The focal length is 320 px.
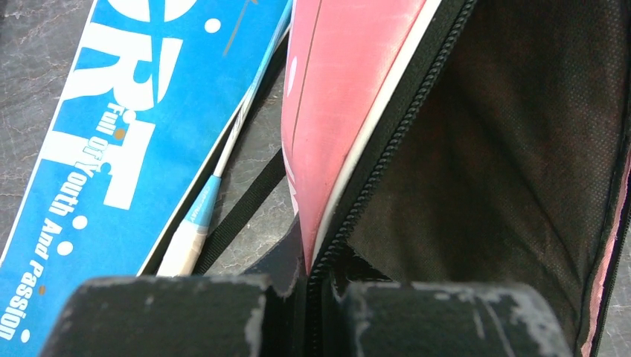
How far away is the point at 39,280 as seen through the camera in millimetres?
276

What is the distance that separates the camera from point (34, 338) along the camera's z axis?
26.8 cm

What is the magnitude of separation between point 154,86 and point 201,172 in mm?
101

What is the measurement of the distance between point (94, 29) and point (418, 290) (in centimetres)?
40.6

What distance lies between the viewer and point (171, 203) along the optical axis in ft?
0.930

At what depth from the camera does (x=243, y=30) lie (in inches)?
12.16

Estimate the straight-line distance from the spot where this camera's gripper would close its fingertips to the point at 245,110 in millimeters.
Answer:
172

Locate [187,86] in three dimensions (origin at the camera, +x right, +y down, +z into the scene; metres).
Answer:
(-0.126, -0.088, 0.304)

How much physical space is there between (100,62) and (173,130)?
4.25 inches

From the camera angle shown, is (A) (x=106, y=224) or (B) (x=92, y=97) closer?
(A) (x=106, y=224)

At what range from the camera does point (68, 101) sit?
1.007 ft

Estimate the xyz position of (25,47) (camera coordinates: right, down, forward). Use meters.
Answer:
(-0.314, -0.141, 0.340)

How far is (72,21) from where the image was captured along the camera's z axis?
341 millimetres

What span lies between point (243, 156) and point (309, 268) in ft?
0.747

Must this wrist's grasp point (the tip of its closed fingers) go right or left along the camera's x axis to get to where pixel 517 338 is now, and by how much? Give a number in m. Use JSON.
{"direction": "right", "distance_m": 0.020}

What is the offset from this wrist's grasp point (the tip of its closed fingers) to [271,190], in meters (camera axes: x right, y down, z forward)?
(-0.042, -0.009, 0.142)

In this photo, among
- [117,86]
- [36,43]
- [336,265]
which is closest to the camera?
[336,265]

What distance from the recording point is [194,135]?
294mm

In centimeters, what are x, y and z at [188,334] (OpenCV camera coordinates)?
(-1.2, 1.5, 3.0)

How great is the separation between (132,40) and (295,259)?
334 mm

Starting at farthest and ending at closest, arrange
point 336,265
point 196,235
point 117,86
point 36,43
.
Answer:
point 36,43
point 117,86
point 196,235
point 336,265

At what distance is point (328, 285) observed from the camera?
0.076 meters

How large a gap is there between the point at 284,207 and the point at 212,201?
62 millimetres

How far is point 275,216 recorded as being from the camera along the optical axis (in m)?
0.288

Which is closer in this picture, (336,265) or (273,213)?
(336,265)

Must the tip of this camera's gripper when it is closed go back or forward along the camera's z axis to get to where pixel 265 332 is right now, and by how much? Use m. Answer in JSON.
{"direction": "back", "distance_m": 0.113}

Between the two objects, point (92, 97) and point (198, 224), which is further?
point (92, 97)
